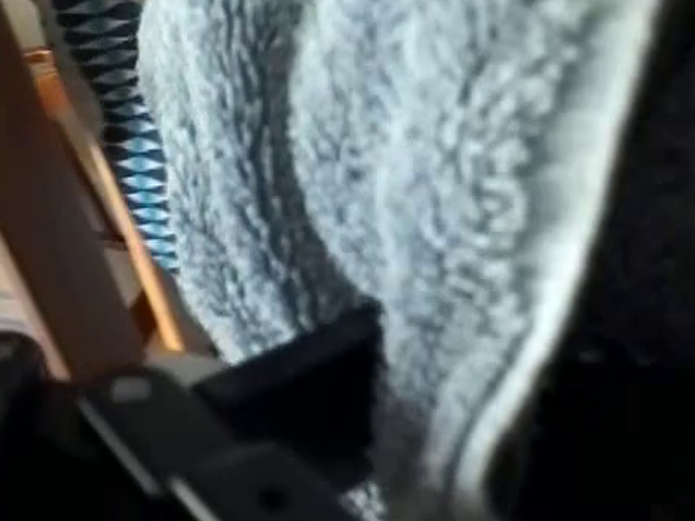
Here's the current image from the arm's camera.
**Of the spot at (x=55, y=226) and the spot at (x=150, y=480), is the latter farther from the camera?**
nope

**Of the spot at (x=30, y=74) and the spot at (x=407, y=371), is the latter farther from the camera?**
nope

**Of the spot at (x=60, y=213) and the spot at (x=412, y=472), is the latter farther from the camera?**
nope

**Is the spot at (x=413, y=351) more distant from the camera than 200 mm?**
nope

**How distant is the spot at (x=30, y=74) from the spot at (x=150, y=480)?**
1053 mm

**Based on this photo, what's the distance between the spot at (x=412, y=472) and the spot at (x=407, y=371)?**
21 mm

